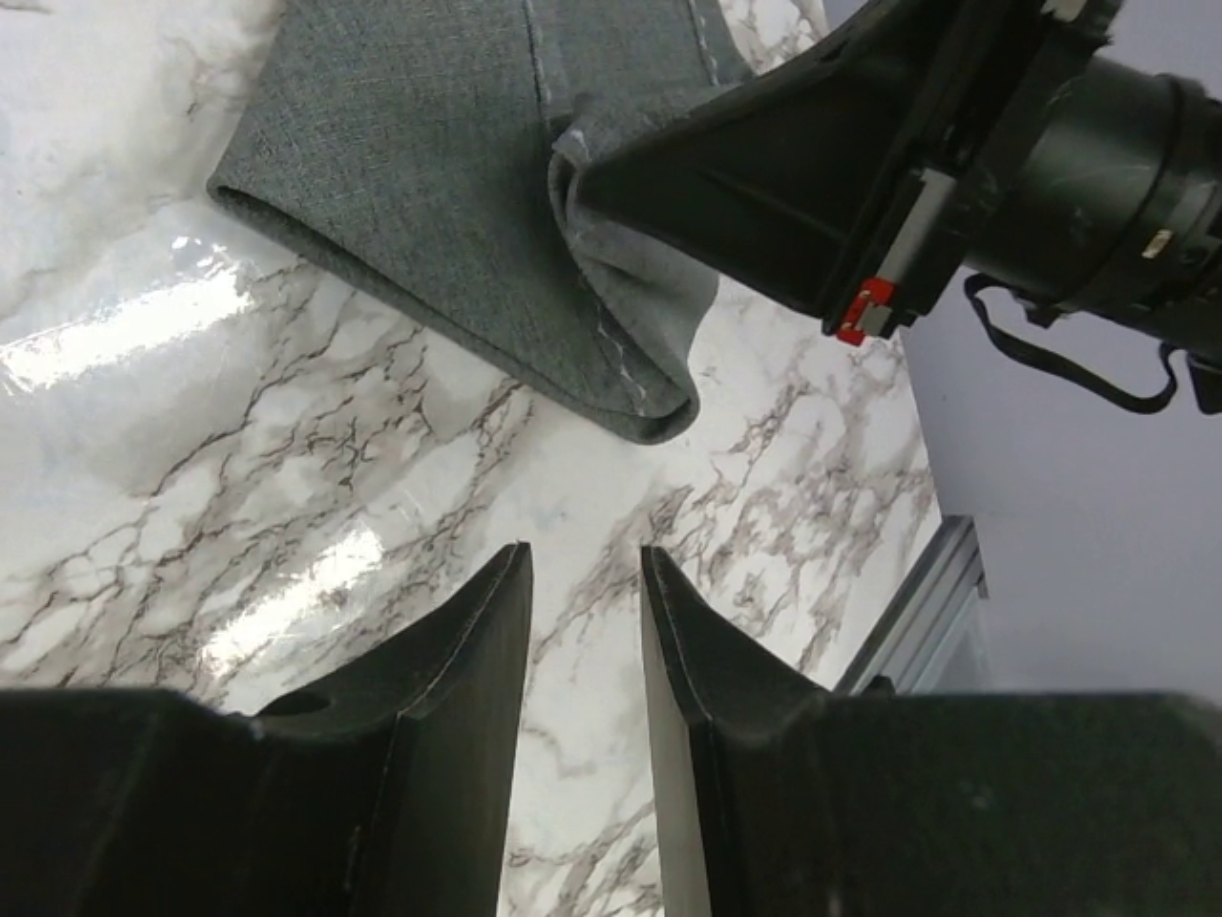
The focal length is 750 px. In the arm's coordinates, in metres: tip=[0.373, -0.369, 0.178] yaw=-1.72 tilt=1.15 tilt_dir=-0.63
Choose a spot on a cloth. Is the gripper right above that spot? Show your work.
Cloth: pixel (417, 138)
Where the gripper would land: (277, 542)
Offset right in the image ≈ 0.033 m
Offset up in the image ≈ 0.144 m
Image right, in the arm's axes = (cos(yaw), sin(yaw)) = (cos(-1.72), sin(-1.72)) = (-0.149, -0.989)
Image up, in the arm's axes = (-sin(yaw), cos(yaw)) = (0.989, -0.149)
Move = offset right × image right + offset up × image up = 0.033 × (-0.149, -0.989) + 0.144 × (0.989, -0.149) = (0.137, -0.054) m
New position = tip + move = (0.373, -0.369) + (0.137, -0.054) = (0.510, -0.423) m
Distance to move = √(0.137² + (-0.054)²) = 0.147 m
Lined up (within 0.02 m)? 0.147 ≥ 0.02, so no
